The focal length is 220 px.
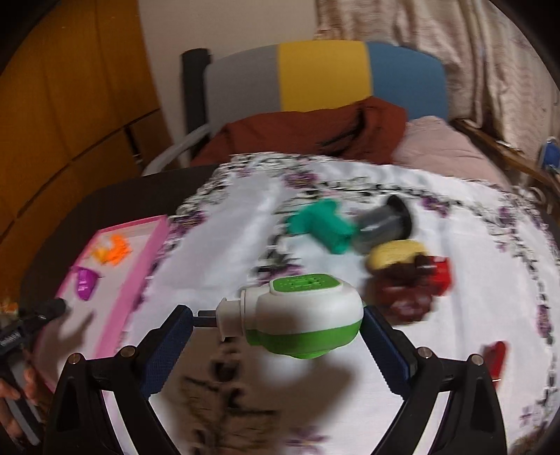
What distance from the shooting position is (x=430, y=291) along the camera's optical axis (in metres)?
0.154

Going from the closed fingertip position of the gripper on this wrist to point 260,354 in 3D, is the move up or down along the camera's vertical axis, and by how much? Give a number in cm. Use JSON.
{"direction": "down", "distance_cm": 5.7}

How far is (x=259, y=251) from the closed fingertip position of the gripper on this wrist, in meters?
0.133

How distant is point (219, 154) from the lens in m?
0.739

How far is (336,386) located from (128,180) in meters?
0.752

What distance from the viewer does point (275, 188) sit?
353 millimetres

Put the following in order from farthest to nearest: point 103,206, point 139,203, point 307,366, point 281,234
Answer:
point 103,206 → point 139,203 → point 281,234 → point 307,366

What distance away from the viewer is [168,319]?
9.3cm

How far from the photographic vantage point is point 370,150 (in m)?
0.527

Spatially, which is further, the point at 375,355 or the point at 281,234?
the point at 281,234

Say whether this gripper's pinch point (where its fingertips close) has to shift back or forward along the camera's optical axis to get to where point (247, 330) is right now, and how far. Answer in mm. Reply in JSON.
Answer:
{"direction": "back", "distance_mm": 31}

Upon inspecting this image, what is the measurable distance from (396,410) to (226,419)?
0.446ft

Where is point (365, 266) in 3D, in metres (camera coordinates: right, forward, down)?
(0.098, 0.220, 0.024)

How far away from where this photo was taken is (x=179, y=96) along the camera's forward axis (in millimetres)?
1059

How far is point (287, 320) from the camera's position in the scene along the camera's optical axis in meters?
0.092

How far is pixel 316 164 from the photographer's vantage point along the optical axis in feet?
1.303

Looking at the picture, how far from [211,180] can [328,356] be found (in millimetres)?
378

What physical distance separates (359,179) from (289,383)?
33.0 centimetres

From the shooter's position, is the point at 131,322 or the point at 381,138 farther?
the point at 381,138

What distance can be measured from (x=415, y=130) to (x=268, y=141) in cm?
50.2

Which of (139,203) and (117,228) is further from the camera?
(139,203)

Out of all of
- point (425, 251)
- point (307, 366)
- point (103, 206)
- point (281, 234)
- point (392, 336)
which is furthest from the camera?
point (103, 206)

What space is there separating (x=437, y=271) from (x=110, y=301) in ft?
1.357

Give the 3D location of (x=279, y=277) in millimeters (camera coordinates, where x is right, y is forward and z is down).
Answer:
(4, 221, 34)

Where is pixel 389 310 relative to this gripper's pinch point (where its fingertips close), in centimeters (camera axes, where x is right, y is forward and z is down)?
(9.3, 2.4, 1.8)

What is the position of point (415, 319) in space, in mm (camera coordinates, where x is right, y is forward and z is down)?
(115, 143, 62)

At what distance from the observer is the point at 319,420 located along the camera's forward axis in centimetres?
12.0
